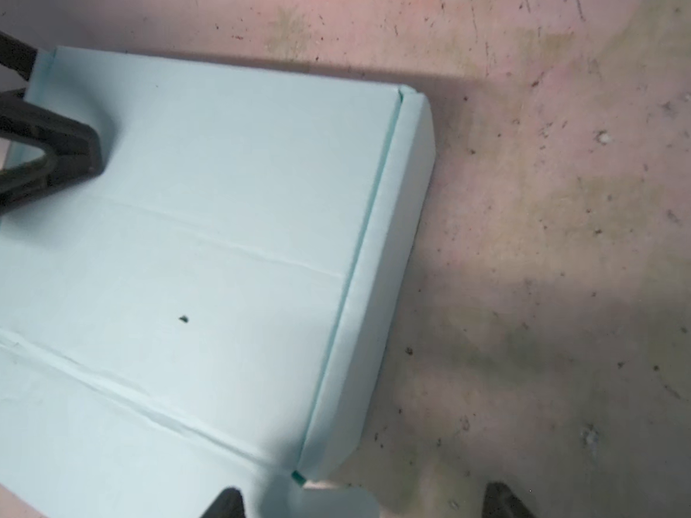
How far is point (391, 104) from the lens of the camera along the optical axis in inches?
4.36

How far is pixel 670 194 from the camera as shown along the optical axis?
12.0cm

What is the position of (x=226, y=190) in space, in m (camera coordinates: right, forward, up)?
(-0.036, 0.123, 0.019)

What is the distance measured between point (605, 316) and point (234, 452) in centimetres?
11.7

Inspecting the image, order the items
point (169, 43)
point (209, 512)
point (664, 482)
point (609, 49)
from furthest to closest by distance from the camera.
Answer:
point (169, 43), point (609, 49), point (664, 482), point (209, 512)

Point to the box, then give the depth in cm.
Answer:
(200, 253), 12.1 cm

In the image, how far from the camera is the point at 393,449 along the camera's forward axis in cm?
13.4

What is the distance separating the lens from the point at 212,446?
0.353 ft

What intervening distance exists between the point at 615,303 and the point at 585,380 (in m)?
0.024

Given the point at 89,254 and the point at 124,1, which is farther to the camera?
the point at 124,1

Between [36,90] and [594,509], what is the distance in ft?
0.774

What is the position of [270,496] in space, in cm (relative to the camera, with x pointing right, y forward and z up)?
(-1.9, 10.0, -5.8)

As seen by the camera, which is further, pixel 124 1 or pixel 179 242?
pixel 124 1

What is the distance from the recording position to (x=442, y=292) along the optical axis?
0.138 metres

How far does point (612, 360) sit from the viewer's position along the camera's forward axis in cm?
11.8

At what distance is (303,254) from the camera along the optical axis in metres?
0.110

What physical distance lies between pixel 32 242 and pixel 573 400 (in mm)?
190

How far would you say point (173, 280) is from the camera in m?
0.123
